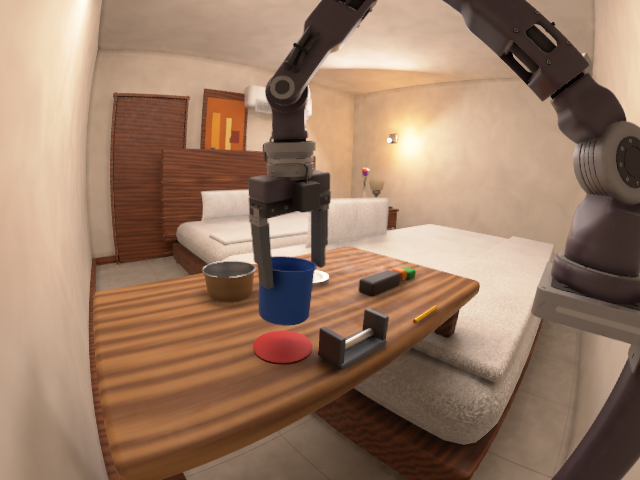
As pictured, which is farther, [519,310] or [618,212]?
[519,310]

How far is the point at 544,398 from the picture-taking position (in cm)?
112.6

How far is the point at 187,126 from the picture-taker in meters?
3.550

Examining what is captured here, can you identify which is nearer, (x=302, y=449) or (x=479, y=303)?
(x=302, y=449)

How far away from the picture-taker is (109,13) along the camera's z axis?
5.731 feet

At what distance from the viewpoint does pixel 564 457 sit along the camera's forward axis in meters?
0.709

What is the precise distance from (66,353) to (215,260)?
1.547 meters

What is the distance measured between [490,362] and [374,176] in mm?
5056

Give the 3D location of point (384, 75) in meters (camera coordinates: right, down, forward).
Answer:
(1.060, -2.704, 4.187)

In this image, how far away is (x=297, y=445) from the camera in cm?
101.6

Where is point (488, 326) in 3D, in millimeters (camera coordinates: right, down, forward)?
(625, 321, 925)

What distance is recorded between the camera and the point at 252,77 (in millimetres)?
4016

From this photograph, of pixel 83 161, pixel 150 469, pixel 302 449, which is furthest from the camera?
pixel 83 161

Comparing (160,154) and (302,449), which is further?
(160,154)

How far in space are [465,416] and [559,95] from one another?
0.828 meters

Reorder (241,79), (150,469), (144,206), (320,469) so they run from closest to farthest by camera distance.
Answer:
(150,469) → (320,469) → (144,206) → (241,79)

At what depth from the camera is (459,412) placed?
0.677 m

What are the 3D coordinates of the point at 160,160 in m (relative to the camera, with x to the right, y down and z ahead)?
(-2.051, -1.022, 3.268)

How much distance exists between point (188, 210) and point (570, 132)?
146.72 inches

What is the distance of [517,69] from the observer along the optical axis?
0.237 meters

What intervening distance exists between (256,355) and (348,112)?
582.7cm

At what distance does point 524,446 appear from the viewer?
2.809 ft

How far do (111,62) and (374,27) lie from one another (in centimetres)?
330.2
